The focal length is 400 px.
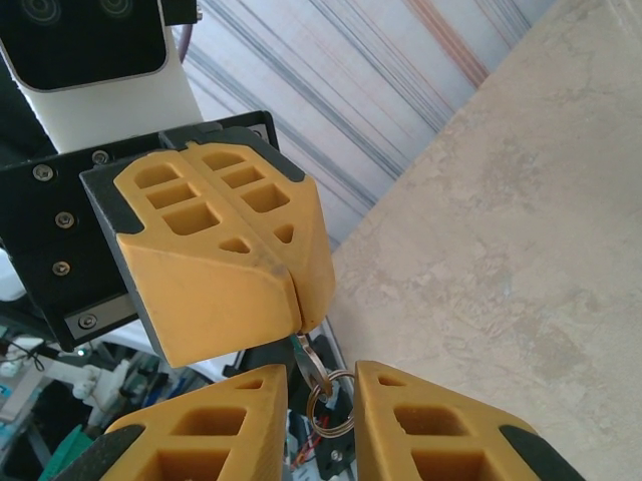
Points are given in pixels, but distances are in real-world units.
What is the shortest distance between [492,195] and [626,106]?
0.526 feet

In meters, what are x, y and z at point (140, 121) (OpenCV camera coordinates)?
(-0.059, -0.039, 0.130)

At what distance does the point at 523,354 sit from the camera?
358mm

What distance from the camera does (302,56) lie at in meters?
0.64

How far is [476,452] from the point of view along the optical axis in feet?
0.19

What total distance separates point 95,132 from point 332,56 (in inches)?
23.53

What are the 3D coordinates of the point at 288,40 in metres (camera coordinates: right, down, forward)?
(-0.048, -0.315, 0.627)

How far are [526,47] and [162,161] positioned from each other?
0.69 meters

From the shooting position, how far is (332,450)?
1.489ft

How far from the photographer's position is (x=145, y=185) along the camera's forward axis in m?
0.10

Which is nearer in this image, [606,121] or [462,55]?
[606,121]

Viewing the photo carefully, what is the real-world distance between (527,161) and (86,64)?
49.2 centimetres

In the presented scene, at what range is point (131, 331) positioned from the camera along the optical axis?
440 mm

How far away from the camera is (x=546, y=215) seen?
42.0 cm

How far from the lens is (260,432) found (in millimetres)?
63

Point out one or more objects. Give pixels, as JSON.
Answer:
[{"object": "silvery key", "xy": [313, 353]}, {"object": "split ring", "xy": [329, 406]}]

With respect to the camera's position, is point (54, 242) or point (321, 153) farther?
point (321, 153)

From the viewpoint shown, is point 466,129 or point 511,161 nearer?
point 511,161
